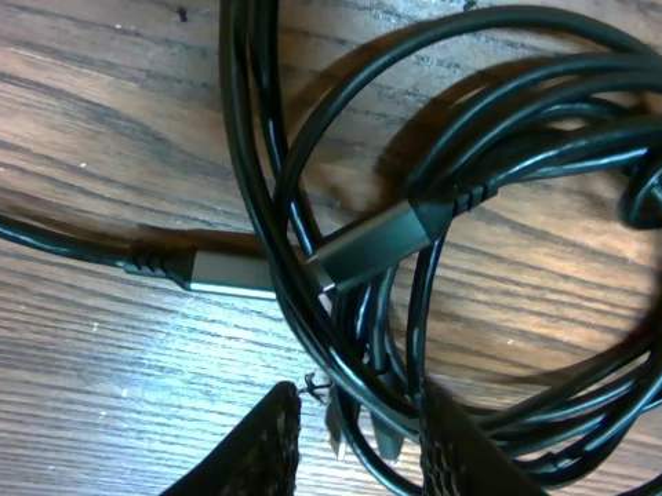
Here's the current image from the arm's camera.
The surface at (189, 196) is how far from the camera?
Around 10.9 centimeters.
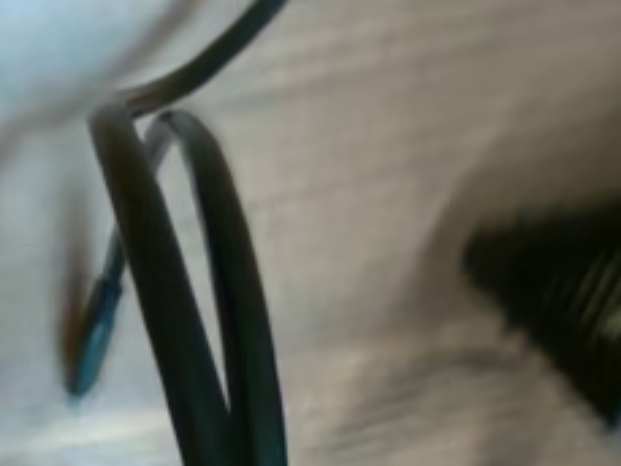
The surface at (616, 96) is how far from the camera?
Around 30.1 centimeters.
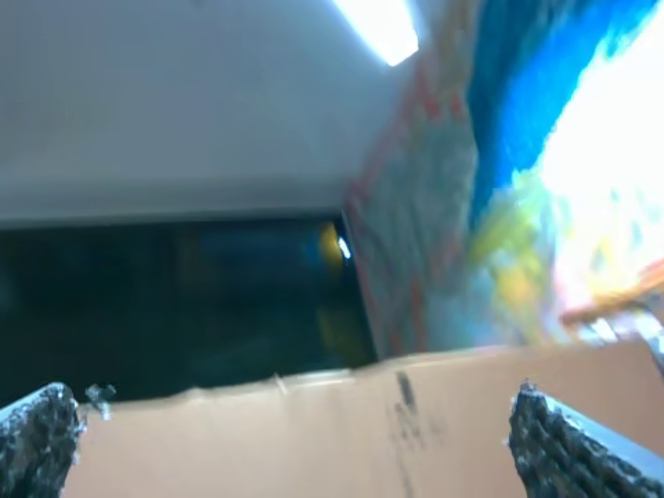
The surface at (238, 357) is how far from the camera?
Around 207.7 centimeters.
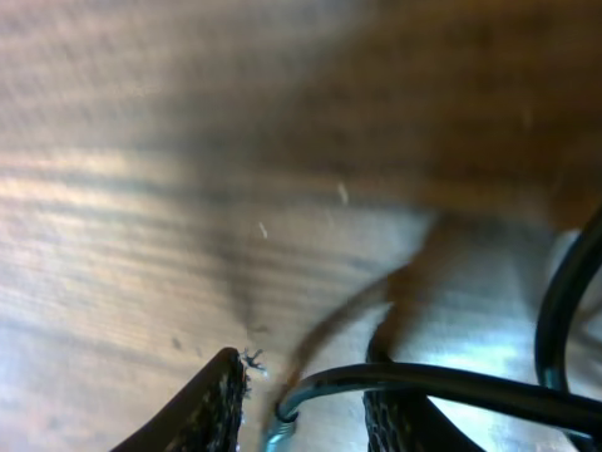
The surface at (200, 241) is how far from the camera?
Around 8.9 centimeters.
